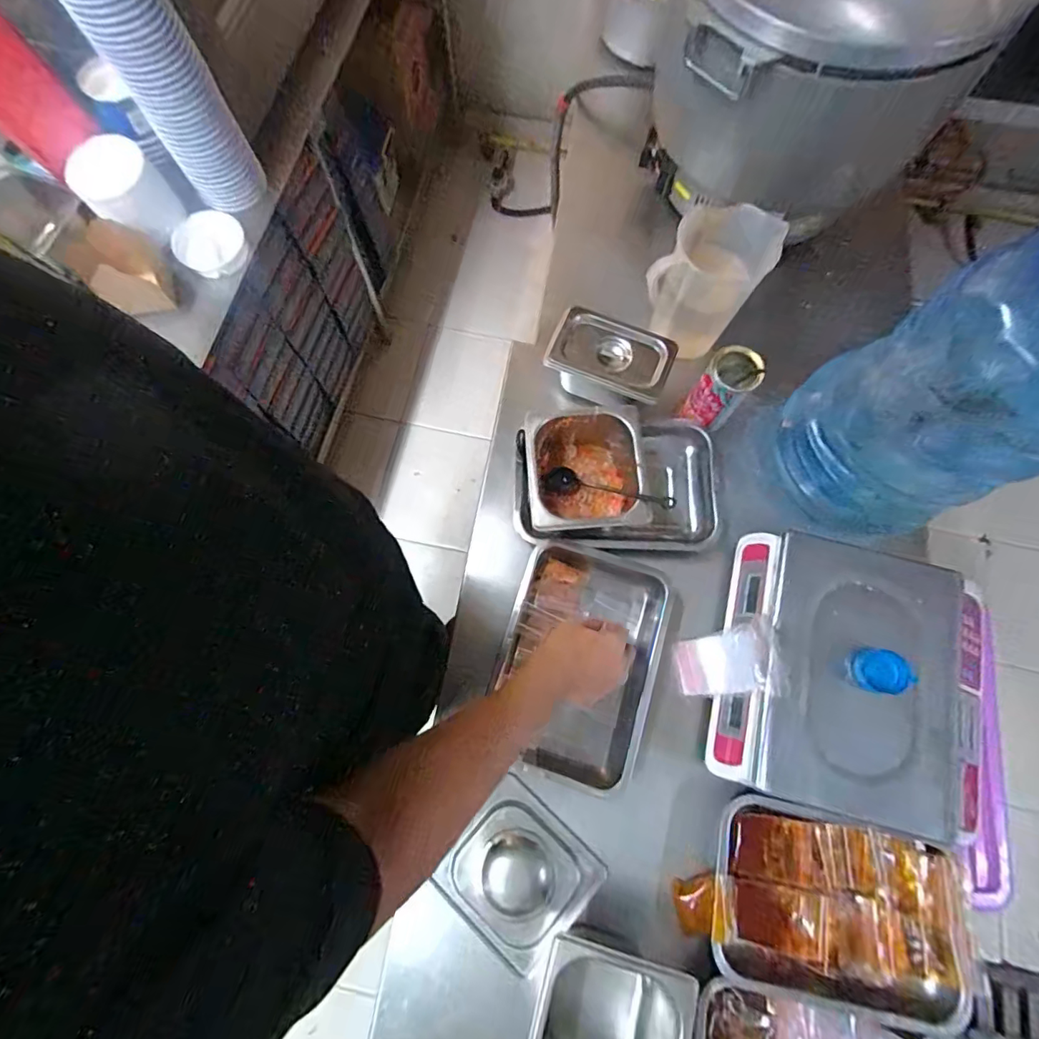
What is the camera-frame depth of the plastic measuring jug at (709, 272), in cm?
82.3
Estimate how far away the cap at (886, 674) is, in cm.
61.0
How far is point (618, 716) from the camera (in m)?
0.658
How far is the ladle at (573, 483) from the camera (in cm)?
72.6
